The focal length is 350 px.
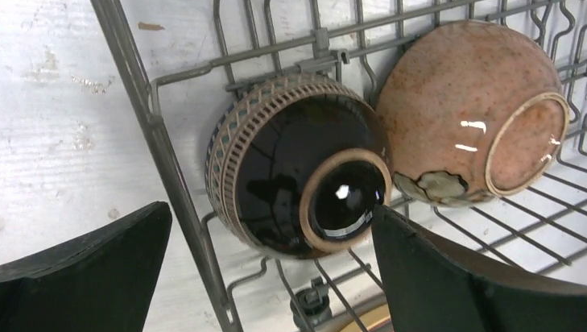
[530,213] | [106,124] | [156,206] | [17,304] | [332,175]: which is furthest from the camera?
[530,213]

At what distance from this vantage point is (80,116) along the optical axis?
0.179m

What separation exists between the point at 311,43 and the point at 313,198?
0.102 meters

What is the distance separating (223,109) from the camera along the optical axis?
0.678 ft

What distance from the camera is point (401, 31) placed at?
0.230m

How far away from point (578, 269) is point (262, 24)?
20.11 inches

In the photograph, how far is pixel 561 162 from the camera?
1.150 ft

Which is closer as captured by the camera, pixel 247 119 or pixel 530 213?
pixel 247 119

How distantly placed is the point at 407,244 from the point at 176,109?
14.6cm

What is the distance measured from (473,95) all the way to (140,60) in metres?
0.181

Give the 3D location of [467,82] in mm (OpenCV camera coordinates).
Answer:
(97, -46, 197)

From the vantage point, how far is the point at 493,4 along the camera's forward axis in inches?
9.88

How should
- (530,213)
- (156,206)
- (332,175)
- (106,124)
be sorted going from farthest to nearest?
(530,213), (106,124), (332,175), (156,206)

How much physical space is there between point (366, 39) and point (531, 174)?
134 mm

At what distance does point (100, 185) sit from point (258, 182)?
0.100 metres

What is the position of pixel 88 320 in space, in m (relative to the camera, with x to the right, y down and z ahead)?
(-0.052, 0.039, 0.086)

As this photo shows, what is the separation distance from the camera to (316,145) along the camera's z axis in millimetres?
162

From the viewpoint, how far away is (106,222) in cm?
20.5

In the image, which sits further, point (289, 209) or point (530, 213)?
point (530, 213)

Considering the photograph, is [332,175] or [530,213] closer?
[332,175]

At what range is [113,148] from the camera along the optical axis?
0.191 metres

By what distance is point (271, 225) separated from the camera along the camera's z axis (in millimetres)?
170

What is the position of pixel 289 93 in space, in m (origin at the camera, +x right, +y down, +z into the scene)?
(-0.002, -0.035, 0.171)
